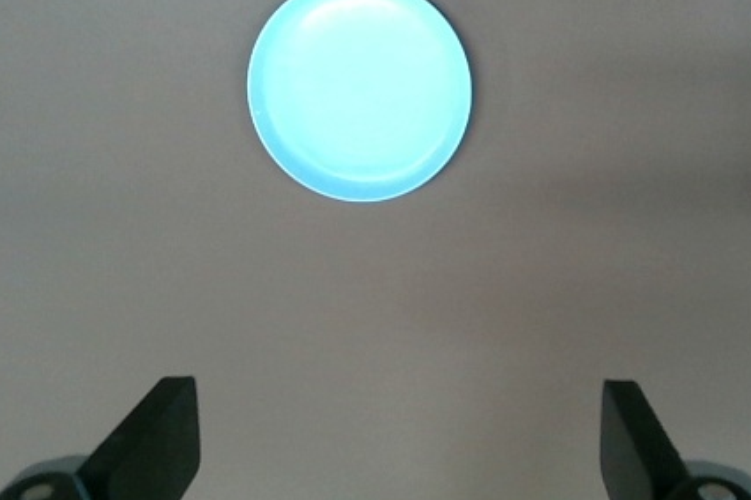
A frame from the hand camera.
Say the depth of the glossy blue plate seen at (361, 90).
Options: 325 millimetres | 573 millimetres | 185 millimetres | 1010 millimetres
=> 573 millimetres
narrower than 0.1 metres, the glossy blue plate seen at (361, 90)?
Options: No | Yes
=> No
